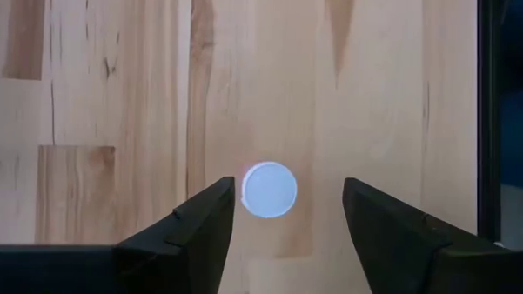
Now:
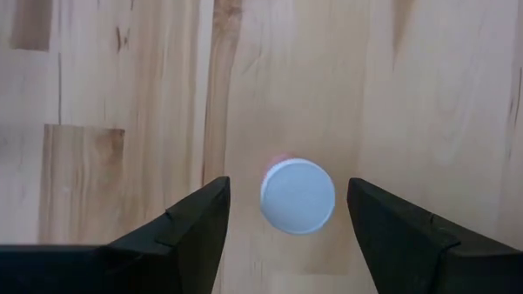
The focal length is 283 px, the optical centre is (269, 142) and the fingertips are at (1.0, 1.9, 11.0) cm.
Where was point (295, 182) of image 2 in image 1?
[267, 180]
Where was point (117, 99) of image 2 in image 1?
[108, 120]
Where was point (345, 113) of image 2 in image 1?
[302, 122]
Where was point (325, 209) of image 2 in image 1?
[290, 200]
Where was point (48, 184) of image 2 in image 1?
[43, 200]
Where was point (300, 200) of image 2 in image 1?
[272, 192]
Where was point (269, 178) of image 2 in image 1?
[247, 179]
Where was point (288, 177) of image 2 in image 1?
[262, 177]
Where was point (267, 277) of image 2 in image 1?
[245, 264]
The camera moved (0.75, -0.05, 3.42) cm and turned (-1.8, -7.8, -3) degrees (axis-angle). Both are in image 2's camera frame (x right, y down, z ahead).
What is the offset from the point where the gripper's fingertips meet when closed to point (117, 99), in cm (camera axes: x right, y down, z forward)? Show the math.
Same point in image 1: (108, 120)
Lens distortion: small
With the camera's turn undone = (108, 120) rotated by (1.8, 7.8, 3) degrees = (157, 106)
Shift in x = 157 - 117 = 40 px
Pixels from centre = 157 - 269 = -112 px
Depth = (focal length · move right - pixels from centre · move ahead) / shift = (283 · 0.75 - (-112) · 3.42) / 40 = (212.25 - (-383.04)) / 40 = 595.29 / 40 = 14.9 cm
Right of the camera = (x - centre x) · depth / focal length = (117 - 269) · 14.9 / 283 = -8.0 cm
Down from the camera = (y - centre y) · depth / focal length = (99 - 142) · 14.9 / 283 = -2.3 cm
From the fingertips = (right, down, depth) - fingertips = (-8.0, -2.3, 14.9) - (1.0, 1.9, 11.0) = (-9.0, -4.2, 3.9) cm
Between the fingers? no
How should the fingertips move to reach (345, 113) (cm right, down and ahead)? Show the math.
Same point in image 1: (302, 122)
Lens distortion: small
With the camera's turn undone = (302, 122) rotated by (1.8, 7.8, 3) degrees = (343, 115)
Shift in x = 343 - 345 = -2 px, too small to triangulate
Depth ≈ 16.1 cm
Right of the camera = (x - centre x) · depth / focal length = (345 - 269) · 16.1 / 283 = 4.3 cm
Down from the camera = (y - centre y) · depth / focal length = (113 - 142) · 16.1 / 283 = -1.6 cm
From the fingertips = (right, down, depth) - fingertips = (4.3, -1.6, 16.1) - (1.0, 1.9, 11.0) = (3.3, -3.5, 5.1) cm
Between the fingers? no
